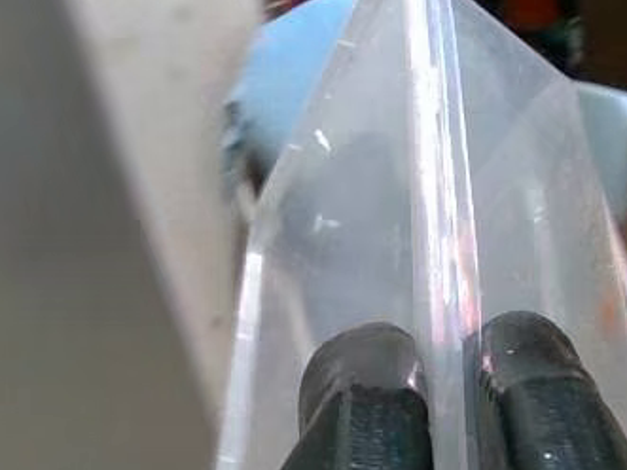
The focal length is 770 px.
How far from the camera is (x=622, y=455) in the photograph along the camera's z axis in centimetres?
6.3

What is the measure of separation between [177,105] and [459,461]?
86.2cm

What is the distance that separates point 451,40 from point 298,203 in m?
0.07

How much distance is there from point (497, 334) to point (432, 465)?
0.076ft

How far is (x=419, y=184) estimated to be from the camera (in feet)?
0.35

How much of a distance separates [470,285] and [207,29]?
33.59 inches

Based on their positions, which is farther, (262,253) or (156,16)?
(156,16)

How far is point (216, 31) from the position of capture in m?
0.91

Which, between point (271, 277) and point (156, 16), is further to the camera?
point (156, 16)

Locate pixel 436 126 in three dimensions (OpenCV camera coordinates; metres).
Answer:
(0.018, -0.016, 0.112)

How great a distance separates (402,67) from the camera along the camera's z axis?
0.13 metres

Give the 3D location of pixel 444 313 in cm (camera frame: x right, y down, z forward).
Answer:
(1.6, 1.0, 9.1)

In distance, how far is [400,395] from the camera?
74 millimetres

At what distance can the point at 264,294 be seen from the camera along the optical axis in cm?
19.3

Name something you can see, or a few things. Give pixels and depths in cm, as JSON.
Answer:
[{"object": "bin", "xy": [421, 141], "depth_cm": 11.1}]

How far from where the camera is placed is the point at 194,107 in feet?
2.99

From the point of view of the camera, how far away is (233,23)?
0.91 meters
